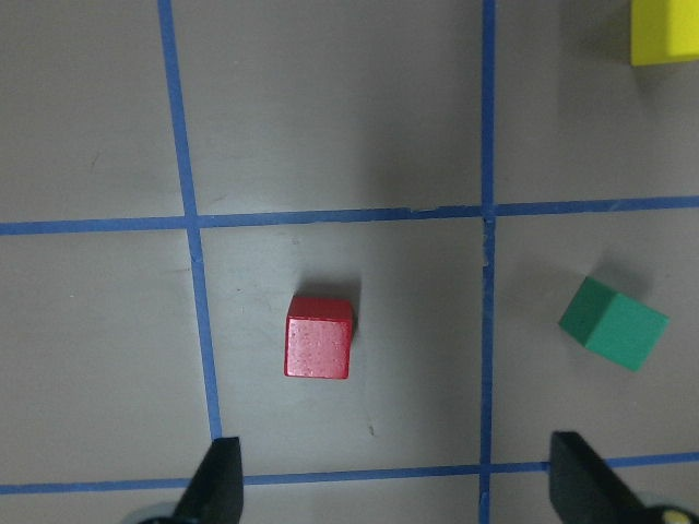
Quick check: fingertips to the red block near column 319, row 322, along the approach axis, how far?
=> approx. 21.6 centimetres
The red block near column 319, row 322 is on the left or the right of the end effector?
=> left
